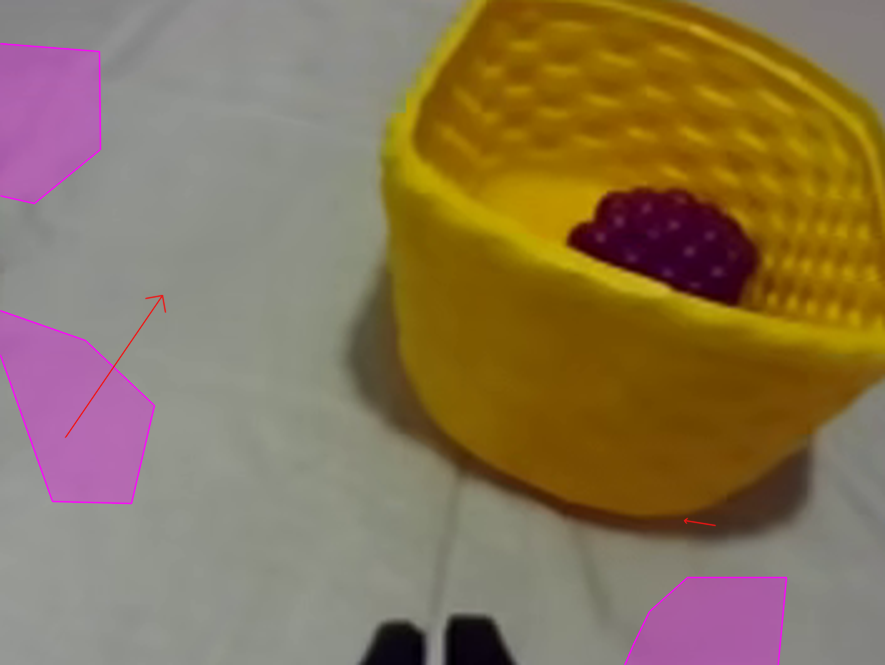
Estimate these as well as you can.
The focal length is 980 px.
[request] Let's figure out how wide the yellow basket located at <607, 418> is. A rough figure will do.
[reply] 0.16 m
